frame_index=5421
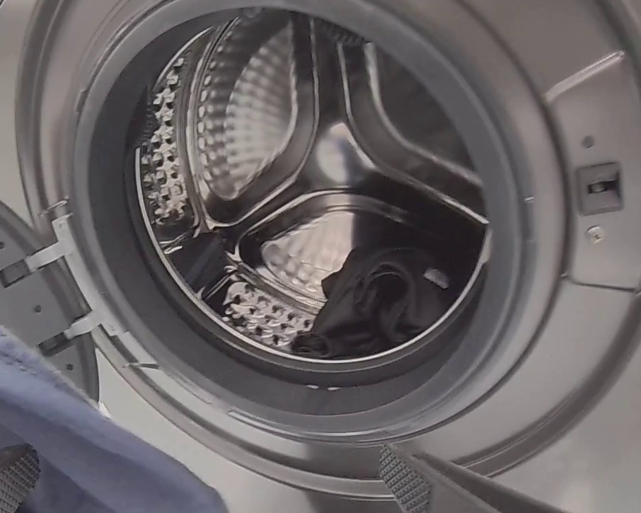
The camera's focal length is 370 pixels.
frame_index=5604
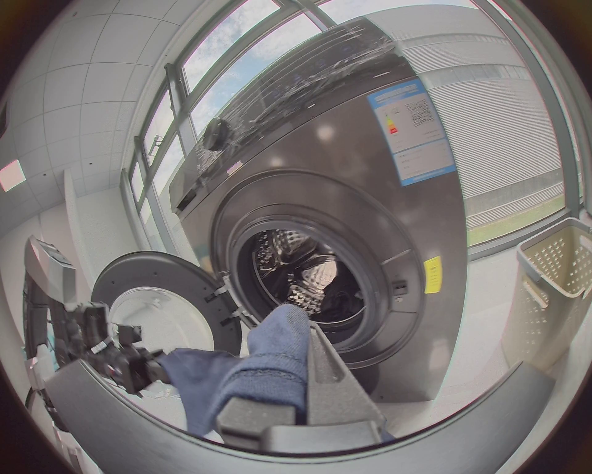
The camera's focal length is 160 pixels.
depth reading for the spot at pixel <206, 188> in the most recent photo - 29 centimetres
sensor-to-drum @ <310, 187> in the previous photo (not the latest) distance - 50 centimetres
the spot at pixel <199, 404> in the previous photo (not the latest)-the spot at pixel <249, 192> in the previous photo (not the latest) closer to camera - the spot at pixel <199, 404> in the previous photo (not the latest)
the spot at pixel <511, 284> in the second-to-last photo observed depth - 19 centimetres
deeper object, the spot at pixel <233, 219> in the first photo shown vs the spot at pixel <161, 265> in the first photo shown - the spot at pixel <233, 219> in the first photo shown
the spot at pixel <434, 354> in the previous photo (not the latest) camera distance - 27 centimetres
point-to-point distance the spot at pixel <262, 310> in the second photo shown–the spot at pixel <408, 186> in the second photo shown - 41 centimetres
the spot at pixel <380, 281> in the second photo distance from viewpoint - 21 centimetres
